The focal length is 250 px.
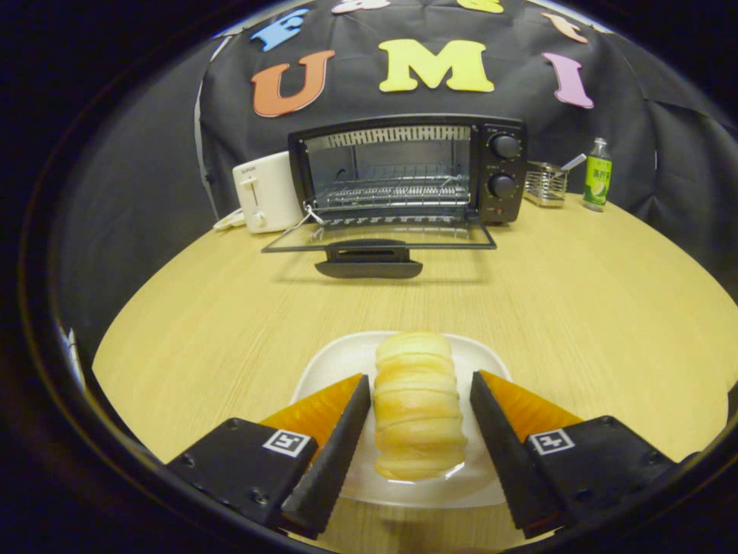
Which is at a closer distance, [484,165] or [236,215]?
[484,165]

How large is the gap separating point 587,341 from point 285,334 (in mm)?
265

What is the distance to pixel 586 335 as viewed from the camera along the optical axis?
0.476 ft

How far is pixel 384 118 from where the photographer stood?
10.28 inches

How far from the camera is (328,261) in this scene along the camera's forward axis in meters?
0.26

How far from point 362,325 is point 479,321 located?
9.9 cm

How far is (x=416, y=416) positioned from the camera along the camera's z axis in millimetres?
101

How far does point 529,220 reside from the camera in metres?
0.36

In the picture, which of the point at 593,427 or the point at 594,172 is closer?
the point at 593,427

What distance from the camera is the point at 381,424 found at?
10.7 cm

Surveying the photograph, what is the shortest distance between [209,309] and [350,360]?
22.1 cm

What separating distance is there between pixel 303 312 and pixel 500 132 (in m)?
0.33

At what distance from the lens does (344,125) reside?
0.909ft

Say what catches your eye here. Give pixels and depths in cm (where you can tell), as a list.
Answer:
- wire rack (388, 197)
- small wire basket (547, 185)
- black toaster oven (408, 170): 50.8 cm
- white plate (331, 365): 17.5 cm
- white toaster (265, 192): 39.0 cm
- green bottle (598, 175): 32.6 cm

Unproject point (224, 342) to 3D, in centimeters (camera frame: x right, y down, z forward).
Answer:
(-15.2, 7.3, 22.0)

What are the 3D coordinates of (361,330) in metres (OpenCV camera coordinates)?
(-0.007, 0.051, 0.208)

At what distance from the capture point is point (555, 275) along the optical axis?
0.727 feet

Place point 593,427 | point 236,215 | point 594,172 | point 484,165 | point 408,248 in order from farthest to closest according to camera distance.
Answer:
point 236,215
point 594,172
point 484,165
point 408,248
point 593,427
